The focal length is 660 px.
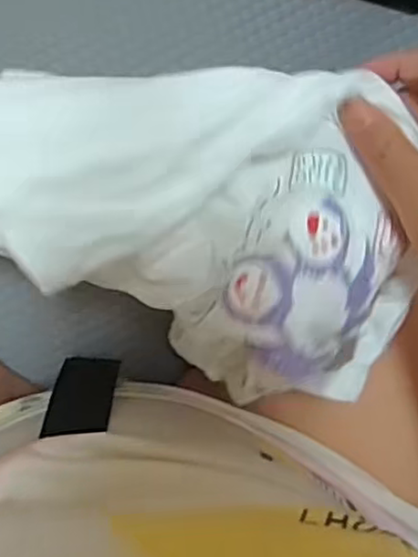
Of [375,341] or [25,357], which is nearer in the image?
[375,341]

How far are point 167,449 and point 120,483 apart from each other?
0.112 ft

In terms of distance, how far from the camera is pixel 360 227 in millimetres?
302

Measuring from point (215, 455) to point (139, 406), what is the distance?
0.058 metres

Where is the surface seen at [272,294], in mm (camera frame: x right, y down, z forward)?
(27, 6, 288)

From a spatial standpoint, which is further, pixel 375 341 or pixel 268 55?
pixel 268 55

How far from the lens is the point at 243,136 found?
28.0 centimetres

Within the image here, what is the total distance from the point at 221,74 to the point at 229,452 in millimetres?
188

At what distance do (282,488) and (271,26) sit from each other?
1.011ft

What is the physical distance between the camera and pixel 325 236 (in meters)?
0.293

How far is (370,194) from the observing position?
30.3 cm

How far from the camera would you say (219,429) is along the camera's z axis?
14.47 inches

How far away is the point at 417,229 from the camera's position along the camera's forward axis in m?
0.290

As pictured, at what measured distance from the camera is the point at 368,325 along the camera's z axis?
359mm

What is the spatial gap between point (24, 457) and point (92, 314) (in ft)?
0.533

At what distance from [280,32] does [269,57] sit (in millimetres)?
20

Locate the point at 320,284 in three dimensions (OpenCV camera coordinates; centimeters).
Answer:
(4.9, 0.2, 29.1)

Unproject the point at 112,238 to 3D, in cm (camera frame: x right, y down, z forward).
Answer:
(-4.1, -1.8, 28.1)

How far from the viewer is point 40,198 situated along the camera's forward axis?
26.3cm

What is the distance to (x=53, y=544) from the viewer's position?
0.883 feet
